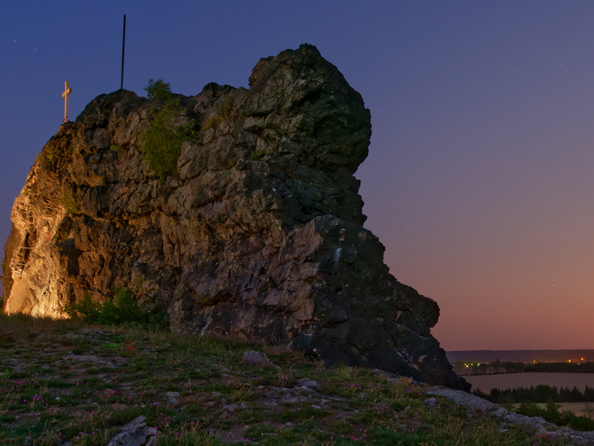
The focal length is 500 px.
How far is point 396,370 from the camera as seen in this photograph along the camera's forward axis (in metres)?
19.8

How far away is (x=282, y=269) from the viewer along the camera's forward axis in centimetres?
2295

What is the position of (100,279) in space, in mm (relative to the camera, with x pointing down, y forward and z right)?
(4112, 35852, -11753)

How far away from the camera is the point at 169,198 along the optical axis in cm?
3186

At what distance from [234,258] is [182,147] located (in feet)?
31.5

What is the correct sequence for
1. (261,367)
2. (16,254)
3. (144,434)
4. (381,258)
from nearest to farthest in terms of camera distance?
(144,434) → (261,367) → (381,258) → (16,254)

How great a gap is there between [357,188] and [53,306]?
23.9m

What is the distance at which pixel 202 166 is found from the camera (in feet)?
100

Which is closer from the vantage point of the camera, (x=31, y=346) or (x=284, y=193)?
(x=31, y=346)

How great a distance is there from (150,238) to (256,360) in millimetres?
17788

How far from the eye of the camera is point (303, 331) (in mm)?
20296

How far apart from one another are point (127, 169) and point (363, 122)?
53.9 feet

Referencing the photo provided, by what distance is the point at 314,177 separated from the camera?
2696 cm

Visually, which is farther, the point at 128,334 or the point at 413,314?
the point at 413,314

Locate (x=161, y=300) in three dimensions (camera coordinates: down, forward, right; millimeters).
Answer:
(4472, 28899, -6715)

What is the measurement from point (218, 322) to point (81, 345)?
5.95 m

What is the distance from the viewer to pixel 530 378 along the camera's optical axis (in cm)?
5922

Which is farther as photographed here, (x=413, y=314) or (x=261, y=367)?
(x=413, y=314)

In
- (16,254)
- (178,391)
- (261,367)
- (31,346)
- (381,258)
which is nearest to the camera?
(178,391)

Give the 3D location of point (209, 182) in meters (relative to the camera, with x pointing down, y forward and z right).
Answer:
(-1.71, 28.55, -3.99)

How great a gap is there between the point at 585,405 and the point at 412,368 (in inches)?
1067

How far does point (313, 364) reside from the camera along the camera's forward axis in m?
17.4

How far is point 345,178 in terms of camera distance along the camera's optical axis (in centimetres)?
2774
